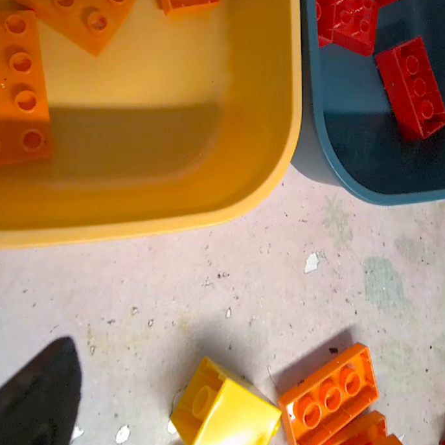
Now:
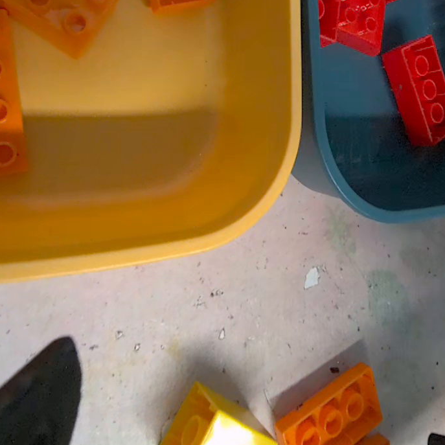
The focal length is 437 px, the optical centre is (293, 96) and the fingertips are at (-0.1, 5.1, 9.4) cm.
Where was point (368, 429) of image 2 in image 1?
[365, 405]
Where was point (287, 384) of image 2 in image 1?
[289, 361]
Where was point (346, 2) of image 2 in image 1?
[342, 5]
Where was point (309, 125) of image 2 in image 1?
[308, 118]
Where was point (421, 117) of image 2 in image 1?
[412, 113]
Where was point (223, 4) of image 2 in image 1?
[229, 7]
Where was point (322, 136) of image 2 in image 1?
[321, 127]
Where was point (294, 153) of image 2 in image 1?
[294, 143]
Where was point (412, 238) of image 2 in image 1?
[405, 228]
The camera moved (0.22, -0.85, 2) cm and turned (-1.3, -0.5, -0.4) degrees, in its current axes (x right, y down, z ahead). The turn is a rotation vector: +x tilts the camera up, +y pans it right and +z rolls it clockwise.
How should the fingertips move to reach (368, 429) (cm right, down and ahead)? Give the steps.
Match in image 1: (365, 405)
Lens distortion: small
Without the rotation = (365, 405) rotated by (1.3, 0.5, 0.4) degrees = (366, 391)
Shift in y = 391 − 429 = -38 px
Pixels from centre = 391 − 96 = 295 px
Depth = (focal length × move down − pixels from centre × move ahead) ÷ shift = (437 × (-0.85) − 295 × 2) ÷ (-38) = (-371.45 − 590) ÷ (-38) = -961.45 ÷ (-38) = 25.3 cm
Right of the camera ≈ 4.4 cm
Down from the camera ≈ 18.0 cm
Offset = (right, down, depth) − fingertips = (4.4, 18.0, 25.3) − (-0.1, 5.1, 9.4) = (4.5, 12.9, 15.9) cm
Between the fingers? no
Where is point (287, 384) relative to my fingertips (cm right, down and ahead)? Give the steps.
Match in image 1: (289, 361)
Lens distortion: small
Without the rotation = (289, 361) rotated by (1.3, 0.5, 0.4) degrees = (291, 348)
Shift in y = 348 − 384 = -36 px
Pixels from centre = 348 − 96 = 252 px
Depth = (focal length × move down − pixels from centre × move ahead) ÷ shift = (437 × (-0.85) − 252 × 2) ÷ (-36) = (-371.45 − 504) ÷ (-36) = -875.45 ÷ (-36) = 24.3 cm
Right of the camera ≈ -0.3 cm
Down from the camera ≈ 14.9 cm
Offset = (right, down, depth) − fingertips = (-0.3, 14.9, 24.3) − (-0.1, 5.1, 9.4) = (-0.2, 9.8, 14.9) cm
Between the fingers? no
